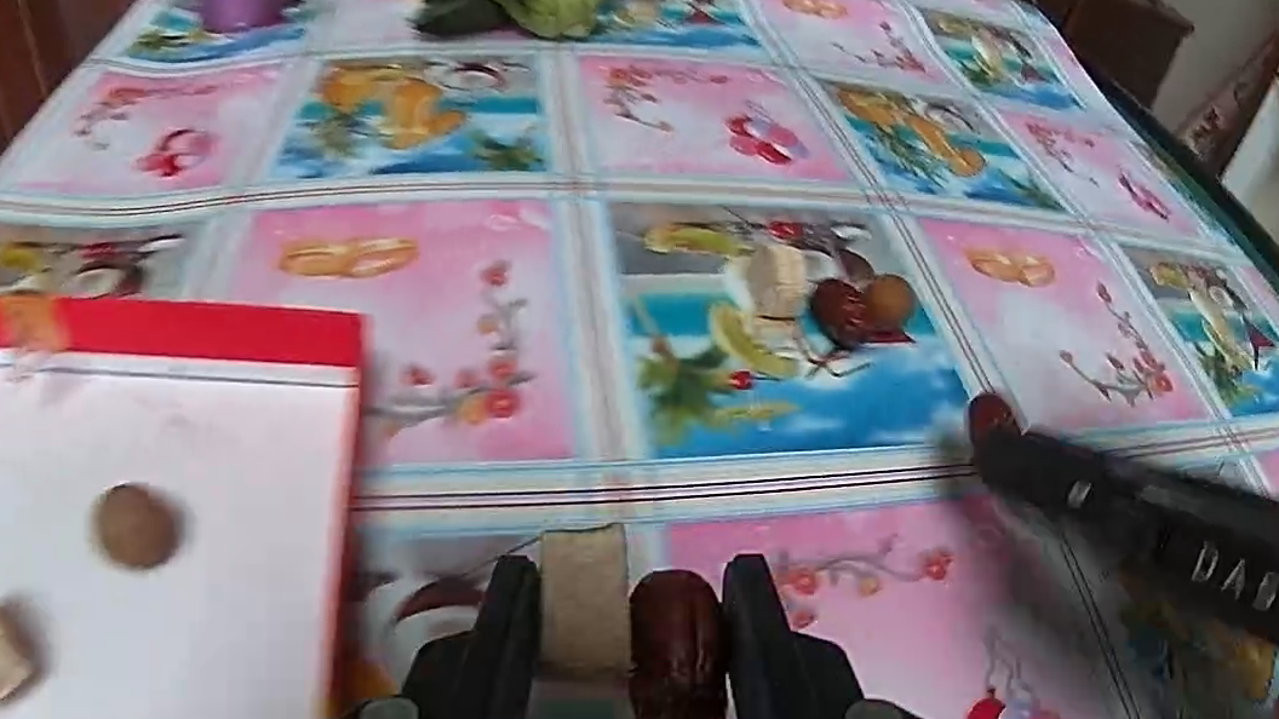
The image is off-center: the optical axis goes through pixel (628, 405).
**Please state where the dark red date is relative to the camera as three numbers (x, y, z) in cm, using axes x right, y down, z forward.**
(0.8, 4.2, 10.1)

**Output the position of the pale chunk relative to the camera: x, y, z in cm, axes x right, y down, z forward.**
(5.7, -3.6, 27.1)

